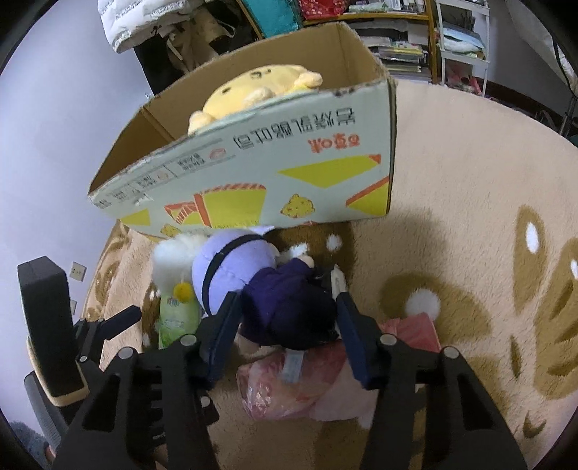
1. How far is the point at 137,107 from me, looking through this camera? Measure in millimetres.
Its depth is about 785 mm.
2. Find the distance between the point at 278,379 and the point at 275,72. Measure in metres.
Around 0.198 m, point to point.
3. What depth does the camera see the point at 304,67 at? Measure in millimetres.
The point at 304,67 sits about 169 mm away.
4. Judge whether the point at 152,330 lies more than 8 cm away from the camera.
yes
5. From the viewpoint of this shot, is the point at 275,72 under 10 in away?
yes
